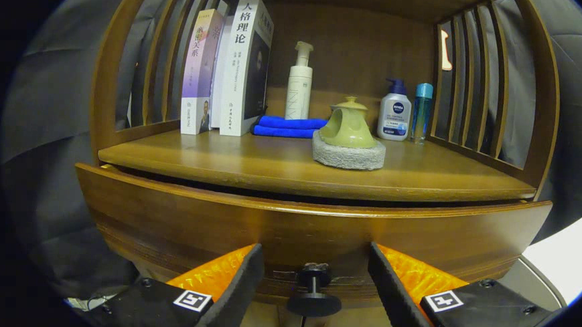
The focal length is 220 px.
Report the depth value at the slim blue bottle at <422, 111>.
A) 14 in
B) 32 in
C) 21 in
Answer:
A) 14 in
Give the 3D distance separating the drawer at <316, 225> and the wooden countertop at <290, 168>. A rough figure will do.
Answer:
3 in
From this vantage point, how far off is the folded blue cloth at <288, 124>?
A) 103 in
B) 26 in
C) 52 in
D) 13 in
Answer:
D) 13 in
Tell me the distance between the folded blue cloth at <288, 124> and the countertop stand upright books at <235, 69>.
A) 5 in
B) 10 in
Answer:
A) 5 in
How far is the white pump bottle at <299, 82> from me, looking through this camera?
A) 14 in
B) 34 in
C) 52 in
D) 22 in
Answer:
A) 14 in
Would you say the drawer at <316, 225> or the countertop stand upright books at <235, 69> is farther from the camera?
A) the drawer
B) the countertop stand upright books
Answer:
B) the countertop stand upright books
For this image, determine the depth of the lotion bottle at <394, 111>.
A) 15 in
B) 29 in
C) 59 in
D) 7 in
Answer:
A) 15 in
